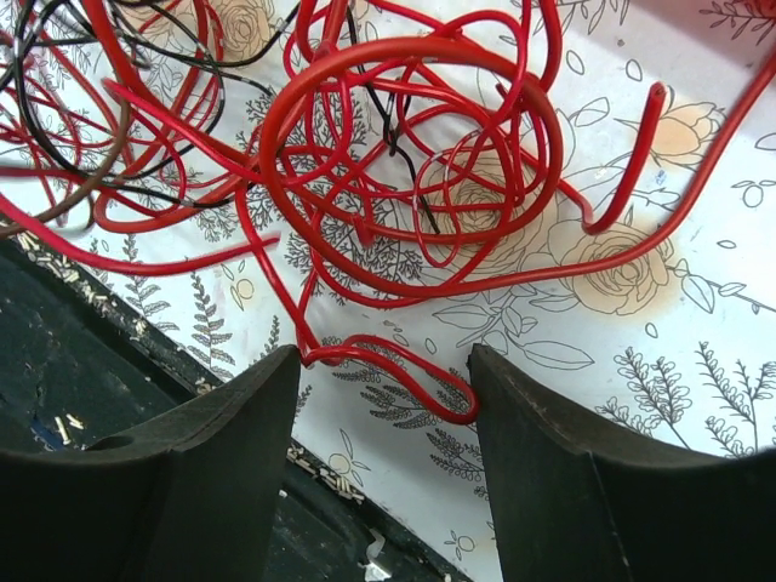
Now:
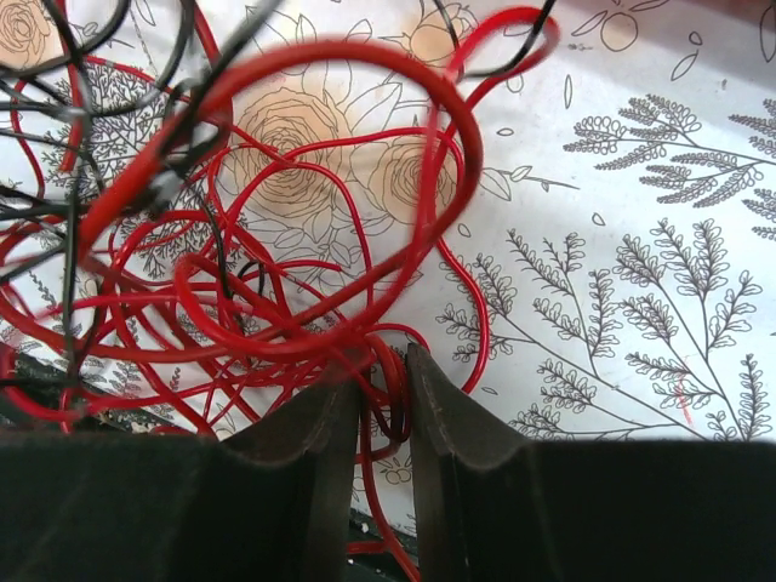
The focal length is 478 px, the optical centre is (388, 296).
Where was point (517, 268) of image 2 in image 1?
[698, 381]
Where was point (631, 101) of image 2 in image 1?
out of view
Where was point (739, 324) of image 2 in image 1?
out of view
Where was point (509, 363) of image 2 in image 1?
hidden
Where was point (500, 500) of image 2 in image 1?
on the gripper
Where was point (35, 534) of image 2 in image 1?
on the gripper
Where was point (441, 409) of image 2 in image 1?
on the gripper
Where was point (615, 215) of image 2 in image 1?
out of view
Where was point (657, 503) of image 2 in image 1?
on the gripper
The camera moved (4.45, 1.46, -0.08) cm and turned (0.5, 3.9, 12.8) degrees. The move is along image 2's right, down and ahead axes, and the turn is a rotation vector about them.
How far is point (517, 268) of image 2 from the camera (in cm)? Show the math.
Match in image 1: (698, 381)
Lens distortion: small
Corrected for the turn = (698, 381) rotated by (-0.5, -3.9, -12.8) degrees = (665, 317)
Shift in x = 665 - 517 = 148 px
Pixels from centre = 665 - 388 = 277 px
Depth = (focal length * move right - pixels from centre * move ahead) / shift = (478 * 4.45 - 277 * (-0.08)) / 148 = (2127.1 - (-22.16)) / 148 = 2149.26 / 148 = 14.5 cm
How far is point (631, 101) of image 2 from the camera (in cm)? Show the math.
Match in image 1: out of view, so can't triangulate
Depth ~ 12.6 cm
